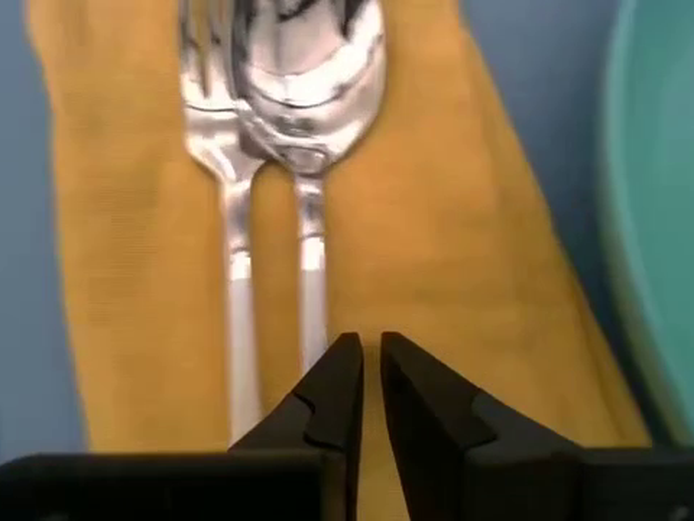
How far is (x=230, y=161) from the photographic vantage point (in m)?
0.11

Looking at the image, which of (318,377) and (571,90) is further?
(571,90)

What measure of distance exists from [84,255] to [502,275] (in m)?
0.10

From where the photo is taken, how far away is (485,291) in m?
0.11

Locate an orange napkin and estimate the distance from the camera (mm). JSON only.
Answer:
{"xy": [119, 248], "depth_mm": 107}

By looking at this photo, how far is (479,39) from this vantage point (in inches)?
5.26

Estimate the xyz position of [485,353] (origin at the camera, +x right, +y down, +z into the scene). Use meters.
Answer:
(0.031, 0.021, 0.106)

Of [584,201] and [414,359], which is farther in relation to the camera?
[584,201]

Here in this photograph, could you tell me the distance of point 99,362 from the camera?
0.341 feet

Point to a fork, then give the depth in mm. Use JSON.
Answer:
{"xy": [216, 172], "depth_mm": 108}

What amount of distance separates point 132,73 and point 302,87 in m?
0.04

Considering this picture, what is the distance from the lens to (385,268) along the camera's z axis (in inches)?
4.29

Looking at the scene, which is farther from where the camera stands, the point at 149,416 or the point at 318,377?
the point at 149,416

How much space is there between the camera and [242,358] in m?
0.10

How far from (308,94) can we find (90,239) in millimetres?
62

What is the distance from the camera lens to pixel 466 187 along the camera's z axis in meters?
0.11

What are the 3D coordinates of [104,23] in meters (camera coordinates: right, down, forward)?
(-0.061, -0.059, 0.114)

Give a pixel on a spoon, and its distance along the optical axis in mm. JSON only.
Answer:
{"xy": [308, 87], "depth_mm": 110}

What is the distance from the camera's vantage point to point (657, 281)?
116 mm
